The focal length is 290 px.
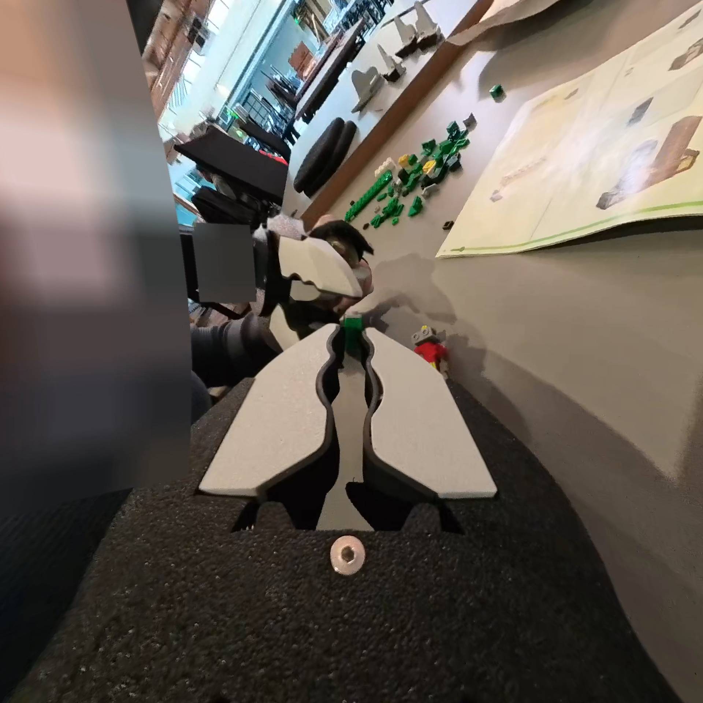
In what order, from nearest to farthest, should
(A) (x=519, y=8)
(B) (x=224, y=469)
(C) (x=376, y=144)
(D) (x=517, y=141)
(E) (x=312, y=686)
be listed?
(E) (x=312, y=686) → (B) (x=224, y=469) → (D) (x=517, y=141) → (A) (x=519, y=8) → (C) (x=376, y=144)

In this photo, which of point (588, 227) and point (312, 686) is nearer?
point (312, 686)

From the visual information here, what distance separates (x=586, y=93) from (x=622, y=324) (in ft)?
0.70

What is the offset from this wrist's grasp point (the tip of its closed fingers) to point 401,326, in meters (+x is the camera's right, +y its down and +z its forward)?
(0.044, -0.013, 0.121)

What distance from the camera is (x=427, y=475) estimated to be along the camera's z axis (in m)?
0.07

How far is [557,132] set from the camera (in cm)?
23.3

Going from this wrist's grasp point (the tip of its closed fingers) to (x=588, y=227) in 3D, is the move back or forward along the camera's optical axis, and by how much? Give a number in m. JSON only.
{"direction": "forward", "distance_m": 0.022}

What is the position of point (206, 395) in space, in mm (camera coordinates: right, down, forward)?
(-194, 59, 394)

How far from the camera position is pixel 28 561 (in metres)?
0.18

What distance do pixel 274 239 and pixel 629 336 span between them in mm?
222

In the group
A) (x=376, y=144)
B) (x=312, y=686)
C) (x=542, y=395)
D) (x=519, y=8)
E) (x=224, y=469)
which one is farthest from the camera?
(x=376, y=144)

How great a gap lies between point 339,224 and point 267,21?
6932 millimetres

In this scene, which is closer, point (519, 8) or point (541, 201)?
point (541, 201)

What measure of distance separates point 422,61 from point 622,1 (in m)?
0.33

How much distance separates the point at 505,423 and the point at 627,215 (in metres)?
0.12

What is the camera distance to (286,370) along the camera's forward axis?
98mm

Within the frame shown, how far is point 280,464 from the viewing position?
6.8 centimetres

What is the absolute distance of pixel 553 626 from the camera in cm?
4.2

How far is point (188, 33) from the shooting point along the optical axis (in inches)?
187.80

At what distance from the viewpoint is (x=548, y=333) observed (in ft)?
0.55

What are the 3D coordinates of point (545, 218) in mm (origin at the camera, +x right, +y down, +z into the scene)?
(132, -91, 201)

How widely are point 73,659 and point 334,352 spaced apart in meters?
0.09

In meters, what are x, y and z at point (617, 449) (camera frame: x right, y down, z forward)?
(0.112, 0.041, 0.124)

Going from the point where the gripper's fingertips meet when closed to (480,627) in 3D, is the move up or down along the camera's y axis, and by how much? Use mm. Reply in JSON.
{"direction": "down", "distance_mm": 49}

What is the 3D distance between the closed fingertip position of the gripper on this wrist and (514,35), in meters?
0.49

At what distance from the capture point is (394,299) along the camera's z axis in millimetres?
291

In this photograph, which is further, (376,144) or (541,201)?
(376,144)
